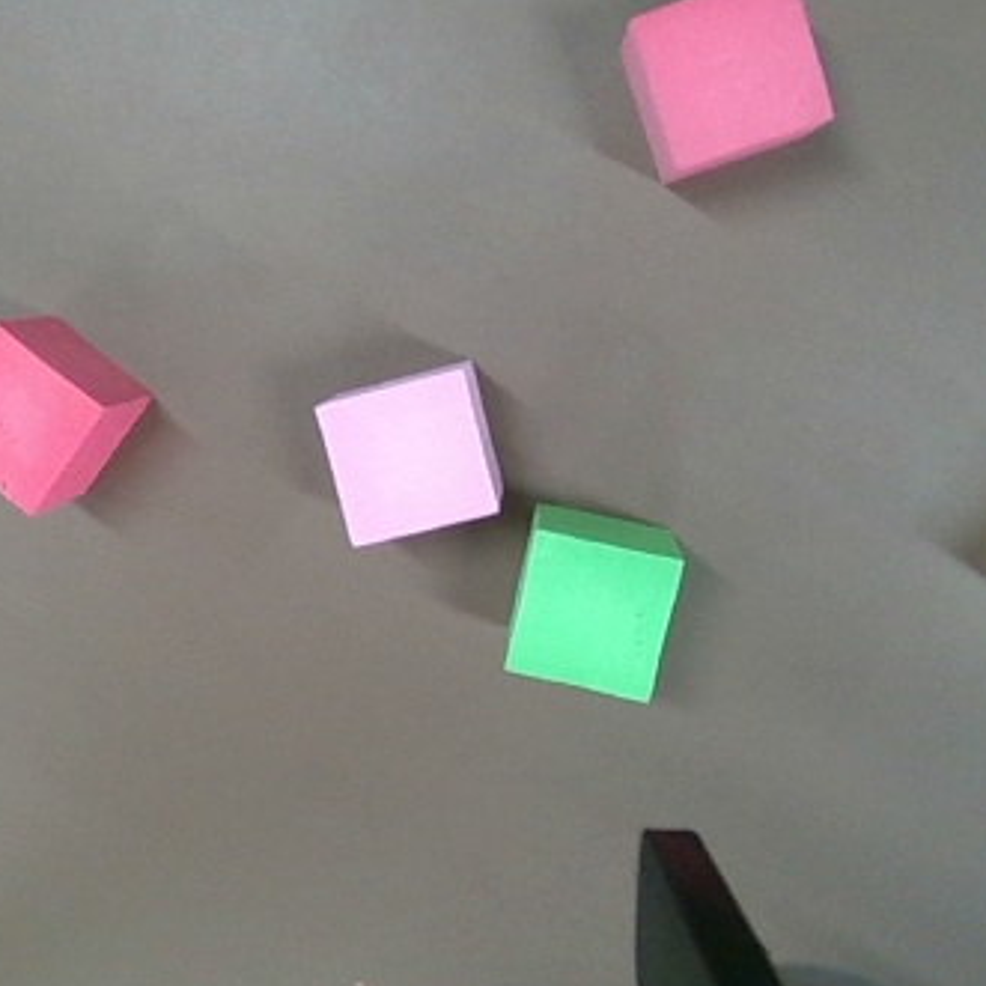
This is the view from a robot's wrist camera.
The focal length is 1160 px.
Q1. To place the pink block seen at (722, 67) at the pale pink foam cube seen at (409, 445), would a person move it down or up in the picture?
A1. down

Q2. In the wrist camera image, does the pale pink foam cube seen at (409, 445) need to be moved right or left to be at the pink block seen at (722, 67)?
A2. right

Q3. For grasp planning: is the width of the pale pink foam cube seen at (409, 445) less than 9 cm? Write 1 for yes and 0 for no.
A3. 1

